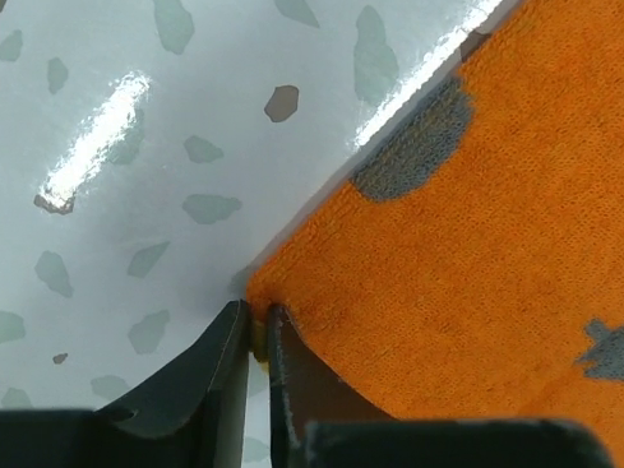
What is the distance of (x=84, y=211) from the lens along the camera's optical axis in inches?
5.21

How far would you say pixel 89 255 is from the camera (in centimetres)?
13.7

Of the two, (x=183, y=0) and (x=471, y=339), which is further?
(x=471, y=339)

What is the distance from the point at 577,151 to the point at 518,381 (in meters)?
0.078

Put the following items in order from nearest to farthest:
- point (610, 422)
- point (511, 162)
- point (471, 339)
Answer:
1. point (511, 162)
2. point (471, 339)
3. point (610, 422)

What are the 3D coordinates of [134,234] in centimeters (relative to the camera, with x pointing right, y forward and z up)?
(-5.0, 13.7, 0.0)

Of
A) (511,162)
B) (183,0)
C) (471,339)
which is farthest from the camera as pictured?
(471,339)

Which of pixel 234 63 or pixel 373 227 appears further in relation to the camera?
pixel 373 227

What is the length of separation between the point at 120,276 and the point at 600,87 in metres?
0.142

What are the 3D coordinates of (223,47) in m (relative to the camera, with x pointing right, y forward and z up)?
(-0.022, 0.121, 0.046)

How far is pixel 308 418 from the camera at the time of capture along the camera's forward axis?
0.112 ft

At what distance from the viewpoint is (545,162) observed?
14.2 cm

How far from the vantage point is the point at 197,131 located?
0.128 metres

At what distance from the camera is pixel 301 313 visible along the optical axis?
15.1 cm

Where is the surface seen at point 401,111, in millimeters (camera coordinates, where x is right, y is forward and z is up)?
(24, 134, 33)

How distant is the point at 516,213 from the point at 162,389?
0.363 feet

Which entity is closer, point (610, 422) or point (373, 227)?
point (373, 227)

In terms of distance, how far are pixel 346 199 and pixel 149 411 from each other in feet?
0.279

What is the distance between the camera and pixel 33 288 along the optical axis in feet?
0.456

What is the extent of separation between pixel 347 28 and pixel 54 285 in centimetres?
10.7

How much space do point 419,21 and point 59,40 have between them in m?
0.089

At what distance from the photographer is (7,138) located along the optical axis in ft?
0.401

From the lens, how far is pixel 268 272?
0.478 ft
